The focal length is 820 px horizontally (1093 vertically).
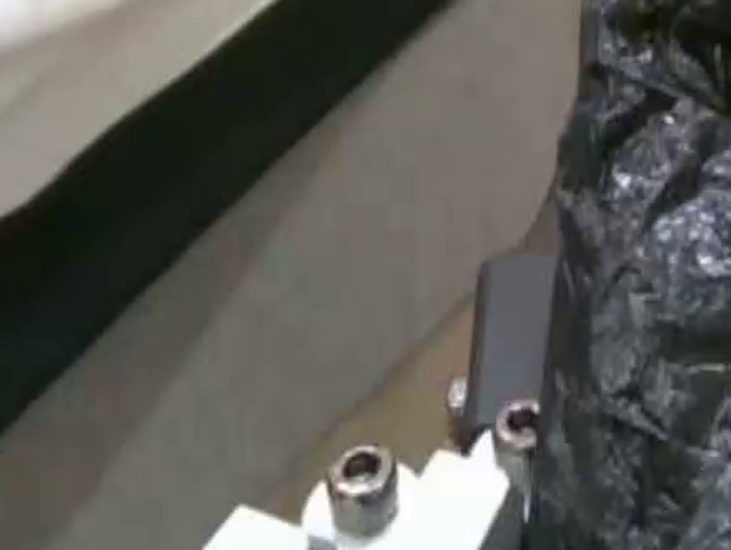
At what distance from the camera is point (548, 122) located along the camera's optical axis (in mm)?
597

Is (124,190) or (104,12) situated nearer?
(104,12)

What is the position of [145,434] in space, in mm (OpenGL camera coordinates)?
(-114, -63, -471)

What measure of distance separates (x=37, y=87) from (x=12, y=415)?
0.152 metres

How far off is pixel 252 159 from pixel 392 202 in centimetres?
12.7

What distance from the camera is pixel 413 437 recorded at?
54.8 cm

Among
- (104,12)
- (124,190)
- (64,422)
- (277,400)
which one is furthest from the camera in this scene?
(277,400)

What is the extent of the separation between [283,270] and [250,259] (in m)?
0.024

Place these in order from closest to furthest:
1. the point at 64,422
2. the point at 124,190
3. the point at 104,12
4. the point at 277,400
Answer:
1. the point at 104,12
2. the point at 124,190
3. the point at 64,422
4. the point at 277,400

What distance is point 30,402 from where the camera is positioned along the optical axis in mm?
389

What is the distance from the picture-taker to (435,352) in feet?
1.903

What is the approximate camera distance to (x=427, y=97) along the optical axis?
50.9 cm

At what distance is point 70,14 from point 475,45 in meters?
0.306

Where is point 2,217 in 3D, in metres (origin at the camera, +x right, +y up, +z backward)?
(-0.131, 0.017, -0.331)

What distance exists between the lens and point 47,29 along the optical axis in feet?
0.848

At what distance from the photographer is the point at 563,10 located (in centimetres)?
57.2

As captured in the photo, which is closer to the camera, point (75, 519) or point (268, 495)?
point (75, 519)

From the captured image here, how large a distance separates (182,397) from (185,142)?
0.455 ft

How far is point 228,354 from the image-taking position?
1.608 feet

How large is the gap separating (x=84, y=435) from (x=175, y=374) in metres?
0.050

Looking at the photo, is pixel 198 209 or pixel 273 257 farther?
pixel 273 257

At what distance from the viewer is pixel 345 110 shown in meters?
0.473

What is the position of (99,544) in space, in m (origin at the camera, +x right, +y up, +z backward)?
(-0.138, -0.107, -0.476)
